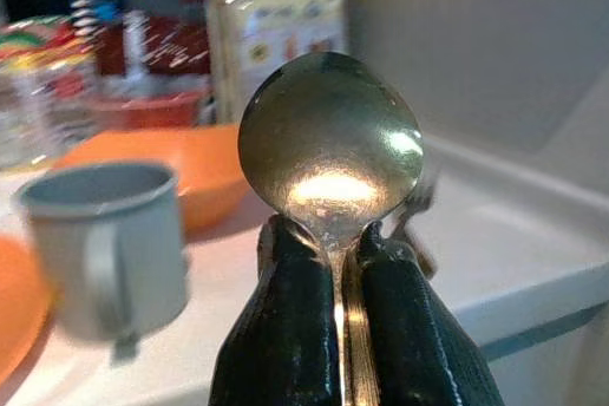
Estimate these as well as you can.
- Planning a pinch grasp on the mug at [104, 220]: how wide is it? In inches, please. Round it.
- 3 in
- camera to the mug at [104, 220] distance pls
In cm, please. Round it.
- 23 cm
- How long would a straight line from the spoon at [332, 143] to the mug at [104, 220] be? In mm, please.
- 162 mm
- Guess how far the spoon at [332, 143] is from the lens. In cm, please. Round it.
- 11 cm
